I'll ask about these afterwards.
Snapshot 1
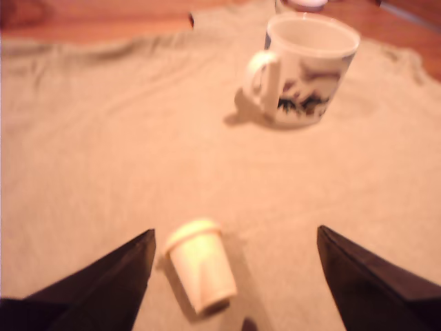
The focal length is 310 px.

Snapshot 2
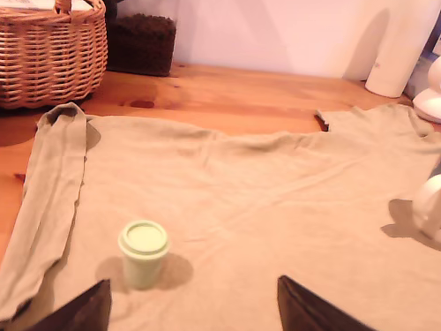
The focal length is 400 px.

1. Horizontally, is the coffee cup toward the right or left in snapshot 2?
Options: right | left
left
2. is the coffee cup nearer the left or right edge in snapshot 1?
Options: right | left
right
